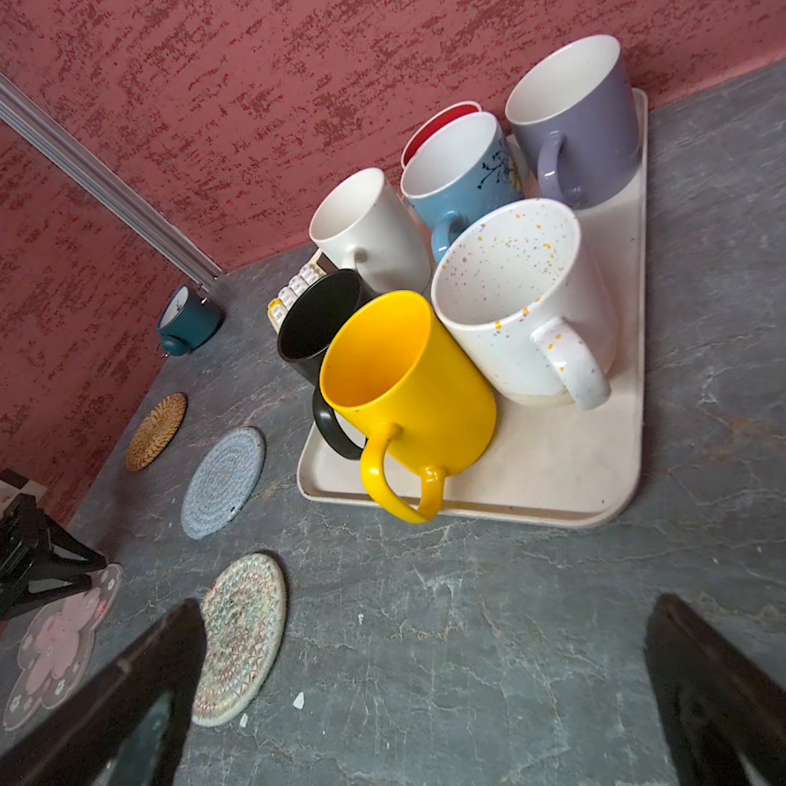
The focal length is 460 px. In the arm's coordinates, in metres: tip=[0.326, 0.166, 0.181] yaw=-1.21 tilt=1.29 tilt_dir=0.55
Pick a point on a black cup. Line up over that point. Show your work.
Black cup: at (338, 294)
Where the gripper would land: (634, 730)
Gap right in the picture ≈ -0.120 m
Gap up in the picture ≈ 0.263 m
Picture right, in the arm's axes = (cos(yaw), sin(yaw)) = (cos(-1.21), sin(-1.21)) = (0.353, -0.936)
Picture up, in the arm's axes = (-sin(yaw), cos(yaw)) = (0.936, 0.353)
Move = gap right × picture right + gap up × picture up = -0.120 × (0.353, -0.936) + 0.263 × (0.936, 0.353) = (0.204, 0.205) m
Goal = tip + move = (0.326, 0.166) + (0.204, 0.205) = (0.530, 0.371) m
Length of the move = √(0.204² + 0.205²) = 0.289 m
Already lined up (within 0.02 m)? 0.289 ≥ 0.02, so no
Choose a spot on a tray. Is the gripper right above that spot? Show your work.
Tray: at (557, 471)
Where the gripper would land: (634, 730)
Gap right in the picture ≈ -0.005 m
Gap up in the picture ≈ 0.117 m
Picture right, in the arm's axes = (cos(yaw), sin(yaw)) = (cos(-1.21), sin(-1.21)) = (0.353, -0.936)
Picture up, in the arm's axes = (-sin(yaw), cos(yaw)) = (0.936, 0.353)
Move = gap right × picture right + gap up × picture up = -0.005 × (0.353, -0.936) + 0.117 × (0.936, 0.353) = (0.108, 0.046) m
Goal = tip + move = (0.326, 0.166) + (0.108, 0.046) = (0.434, 0.212) m
Length of the move = √(0.108² + 0.046²) = 0.117 m
Lined up (within 0.02 m)? 0.117 ≥ 0.02, so no
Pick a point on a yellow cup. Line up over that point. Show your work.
Yellow cup: at (402, 383)
Where the gripper would land: (634, 730)
Gap right in the picture ≈ -0.048 m
Gap up in the picture ≈ 0.133 m
Picture right, in the arm's axes = (cos(yaw), sin(yaw)) = (cos(-1.21), sin(-1.21)) = (0.353, -0.936)
Picture up, in the arm's axes = (-sin(yaw), cos(yaw)) = (0.936, 0.353)
Move = gap right × picture right + gap up × picture up = -0.048 × (0.353, -0.936) + 0.133 × (0.936, 0.353) = (0.108, 0.092) m
Goal = tip + move = (0.326, 0.166) + (0.108, 0.092) = (0.434, 0.258) m
Length of the move = √(0.108² + 0.092²) = 0.142 m
Already lined up (within 0.02 m)? 0.142 ≥ 0.02, so no
